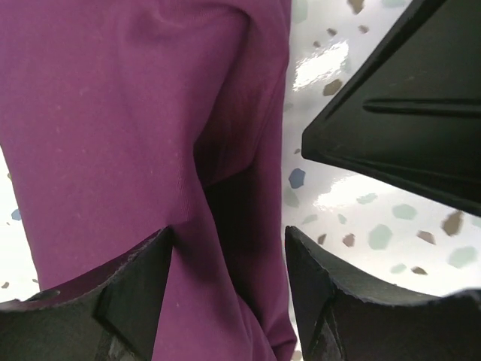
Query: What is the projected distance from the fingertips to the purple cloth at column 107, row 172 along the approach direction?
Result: 5.0 centimeters
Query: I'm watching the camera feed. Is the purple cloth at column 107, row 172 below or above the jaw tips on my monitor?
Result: Above
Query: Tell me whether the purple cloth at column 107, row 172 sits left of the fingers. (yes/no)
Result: Yes
